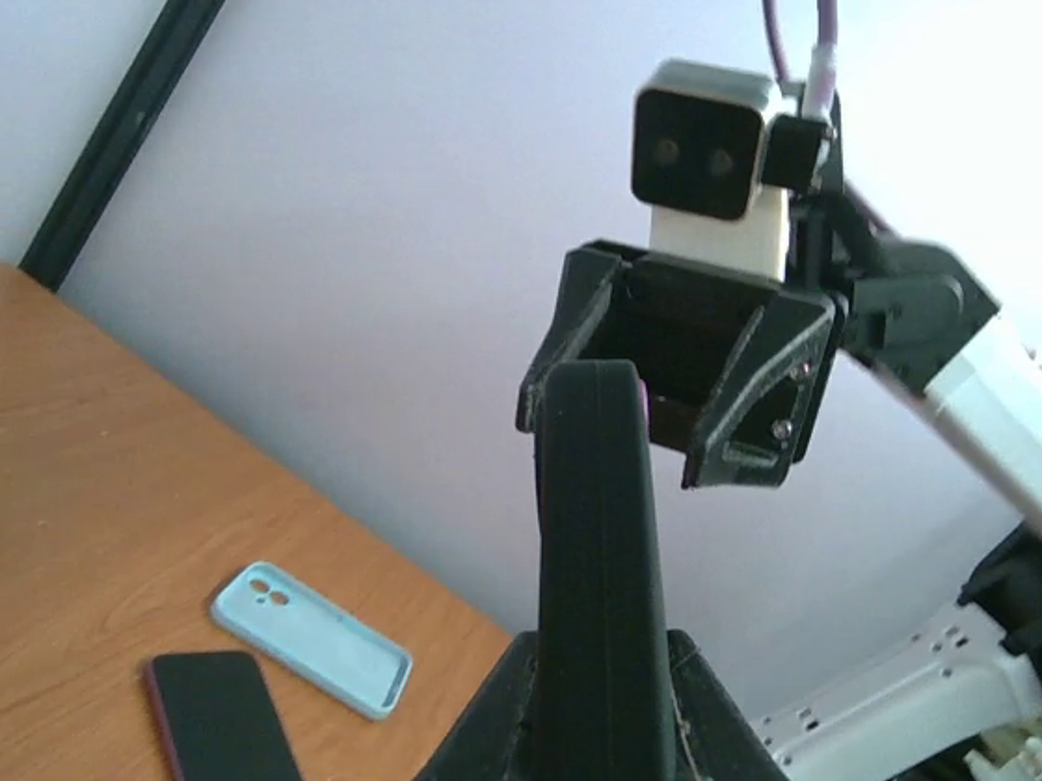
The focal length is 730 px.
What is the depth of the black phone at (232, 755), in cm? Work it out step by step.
Actual size ≈ 6.8 cm
Edges: (174, 775), (285, 738)
Size in the image = √((285 − 174)² + (775 − 738)²) = 117 px
Distance from the camera = focal length × actual size ÷ size in the image = 730 × 6.8 ÷ 117 = 42.4 cm
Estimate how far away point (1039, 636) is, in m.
0.402
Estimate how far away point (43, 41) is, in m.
0.613
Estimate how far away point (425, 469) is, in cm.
77.1
